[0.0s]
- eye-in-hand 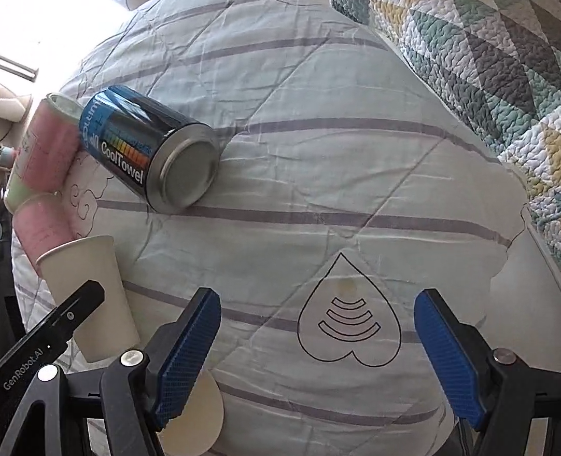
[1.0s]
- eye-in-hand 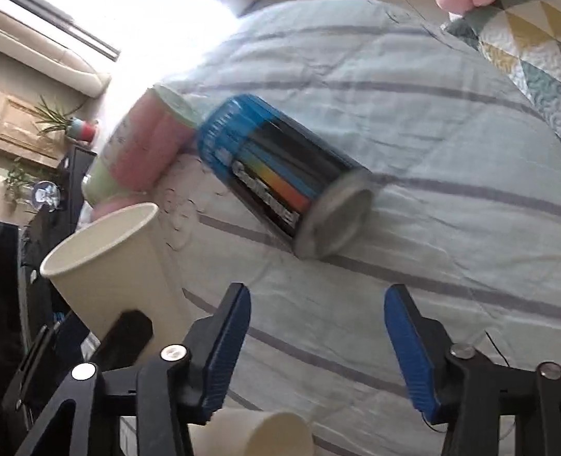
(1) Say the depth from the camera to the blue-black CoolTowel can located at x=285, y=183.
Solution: 166 millimetres
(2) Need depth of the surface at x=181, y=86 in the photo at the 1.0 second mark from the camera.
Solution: 331 millimetres
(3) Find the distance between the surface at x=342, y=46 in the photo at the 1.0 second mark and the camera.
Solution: 231 millimetres
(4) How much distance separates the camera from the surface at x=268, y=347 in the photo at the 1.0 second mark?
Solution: 221 millimetres
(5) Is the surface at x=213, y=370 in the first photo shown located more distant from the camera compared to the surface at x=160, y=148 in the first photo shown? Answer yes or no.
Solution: Yes
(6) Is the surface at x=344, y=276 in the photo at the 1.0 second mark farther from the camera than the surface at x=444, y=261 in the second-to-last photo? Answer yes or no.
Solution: Yes
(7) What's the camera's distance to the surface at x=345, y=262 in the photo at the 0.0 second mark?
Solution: 187 millimetres
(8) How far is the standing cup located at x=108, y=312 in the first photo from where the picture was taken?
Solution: 213 millimetres
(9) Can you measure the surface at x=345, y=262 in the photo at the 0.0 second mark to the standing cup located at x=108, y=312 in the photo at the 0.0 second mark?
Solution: 178 millimetres
